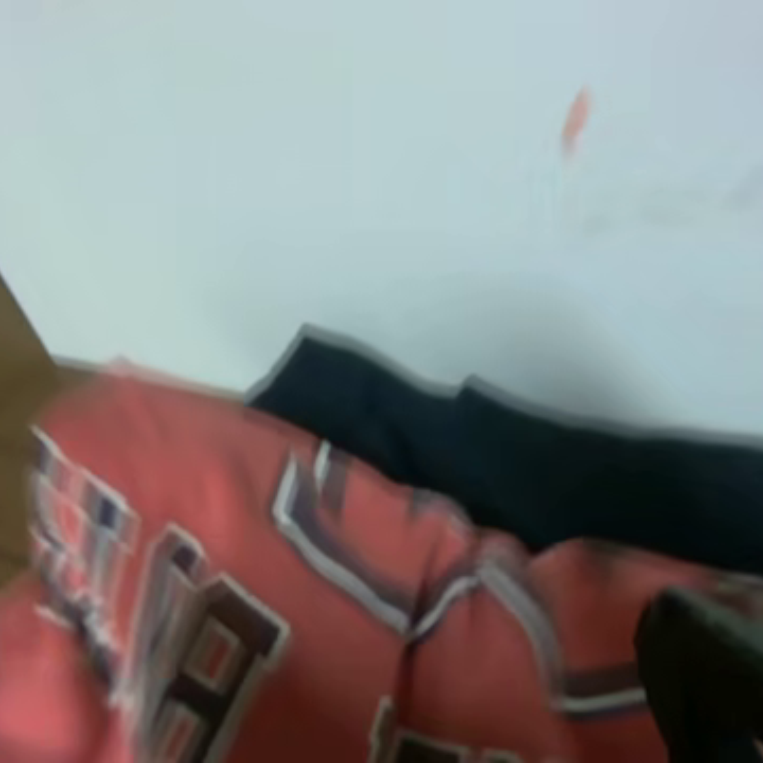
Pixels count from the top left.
**Question:** Determine whether the black garment at (732, 507) is positioned to the right of the gripper in the frame. Reply YES or NO.
**Answer:** YES

**Question:** How much more forward travel do the fingers need to be level with the black garment at (732, 507)?
**Answer:** Approx. 12.0 centimetres

